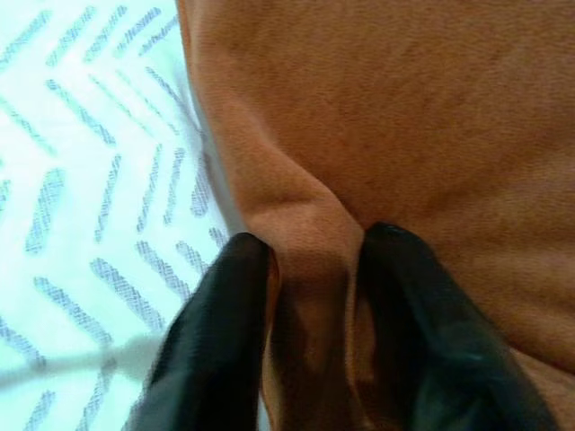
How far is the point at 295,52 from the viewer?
92mm

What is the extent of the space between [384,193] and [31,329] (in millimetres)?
104

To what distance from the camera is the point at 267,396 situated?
8.9cm

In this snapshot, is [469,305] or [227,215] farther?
[227,215]

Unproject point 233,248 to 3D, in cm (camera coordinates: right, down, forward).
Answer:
(-1.3, 0.7, 8.3)

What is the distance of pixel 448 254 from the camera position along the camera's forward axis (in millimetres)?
89

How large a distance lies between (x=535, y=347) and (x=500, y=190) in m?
0.04

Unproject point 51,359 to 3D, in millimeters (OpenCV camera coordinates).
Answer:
(-67, 40, 101)

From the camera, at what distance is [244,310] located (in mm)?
65

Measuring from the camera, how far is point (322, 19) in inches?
3.48

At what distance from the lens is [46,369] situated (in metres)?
0.10

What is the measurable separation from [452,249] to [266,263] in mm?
46

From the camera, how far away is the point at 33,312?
0.10 meters

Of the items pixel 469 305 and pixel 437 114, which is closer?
pixel 469 305

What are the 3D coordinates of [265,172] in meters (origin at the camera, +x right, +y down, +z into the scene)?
(-0.006, -0.011, 0.090)

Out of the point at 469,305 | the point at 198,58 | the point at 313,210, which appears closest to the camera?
the point at 469,305

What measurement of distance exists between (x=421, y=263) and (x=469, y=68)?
47mm

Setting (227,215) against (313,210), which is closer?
(313,210)

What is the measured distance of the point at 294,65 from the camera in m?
0.09

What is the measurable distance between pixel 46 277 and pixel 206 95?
0.07 meters

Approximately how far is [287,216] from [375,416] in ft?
0.16

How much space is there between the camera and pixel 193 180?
0.385ft

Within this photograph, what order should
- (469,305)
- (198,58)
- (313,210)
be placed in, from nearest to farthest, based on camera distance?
1. (469,305)
2. (313,210)
3. (198,58)
